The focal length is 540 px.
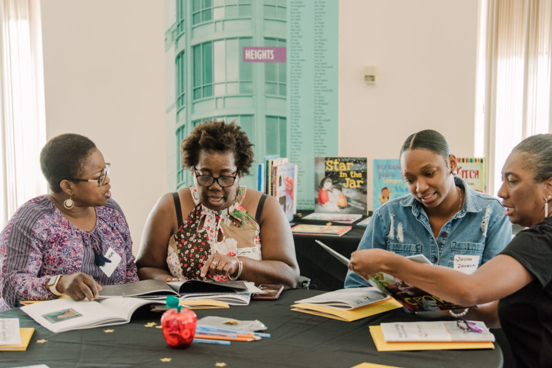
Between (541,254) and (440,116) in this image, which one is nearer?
(541,254)

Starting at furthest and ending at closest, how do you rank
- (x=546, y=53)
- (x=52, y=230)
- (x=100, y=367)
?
(x=546, y=53) > (x=52, y=230) > (x=100, y=367)

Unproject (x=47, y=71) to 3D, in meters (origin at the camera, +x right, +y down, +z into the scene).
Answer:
(-1.80, -0.89, 4.28)

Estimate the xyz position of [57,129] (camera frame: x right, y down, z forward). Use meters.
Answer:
(-1.73, -0.43, 4.30)

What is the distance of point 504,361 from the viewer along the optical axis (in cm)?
216

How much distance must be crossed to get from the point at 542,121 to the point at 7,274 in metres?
4.16

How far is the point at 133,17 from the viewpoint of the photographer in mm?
4167

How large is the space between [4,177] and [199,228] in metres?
3.26

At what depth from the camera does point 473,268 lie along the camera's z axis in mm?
2162

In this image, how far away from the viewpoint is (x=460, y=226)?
86.3 inches

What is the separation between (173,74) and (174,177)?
2.62 feet

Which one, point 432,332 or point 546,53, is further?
point 546,53

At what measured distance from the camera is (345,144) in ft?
12.8

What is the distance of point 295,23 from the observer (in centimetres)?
387

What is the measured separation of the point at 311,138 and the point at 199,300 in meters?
2.22

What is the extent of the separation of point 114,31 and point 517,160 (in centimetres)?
342

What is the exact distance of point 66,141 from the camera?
2.30 meters

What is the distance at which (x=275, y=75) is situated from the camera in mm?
3951

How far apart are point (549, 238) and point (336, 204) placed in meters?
2.29

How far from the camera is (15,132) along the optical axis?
4927 mm

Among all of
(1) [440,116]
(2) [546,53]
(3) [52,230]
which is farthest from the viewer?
(2) [546,53]

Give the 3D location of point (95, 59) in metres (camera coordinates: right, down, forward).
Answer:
(-1.41, -0.97, 4.24)

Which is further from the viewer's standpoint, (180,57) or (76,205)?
(180,57)
